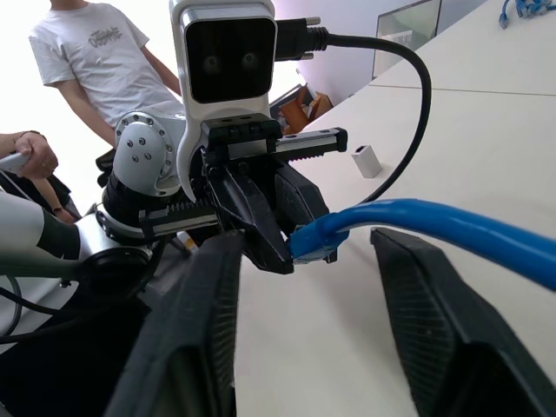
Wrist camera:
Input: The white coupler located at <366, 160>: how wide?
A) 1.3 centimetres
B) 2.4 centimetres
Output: B) 2.4 centimetres
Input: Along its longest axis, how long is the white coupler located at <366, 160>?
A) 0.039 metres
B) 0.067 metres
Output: A) 0.039 metres
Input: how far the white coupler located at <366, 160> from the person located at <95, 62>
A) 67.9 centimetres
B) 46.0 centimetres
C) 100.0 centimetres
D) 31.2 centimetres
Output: C) 100.0 centimetres
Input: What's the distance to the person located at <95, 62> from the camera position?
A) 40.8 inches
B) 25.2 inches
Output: A) 40.8 inches
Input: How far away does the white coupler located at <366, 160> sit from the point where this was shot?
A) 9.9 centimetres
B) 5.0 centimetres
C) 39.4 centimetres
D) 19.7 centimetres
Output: C) 39.4 centimetres
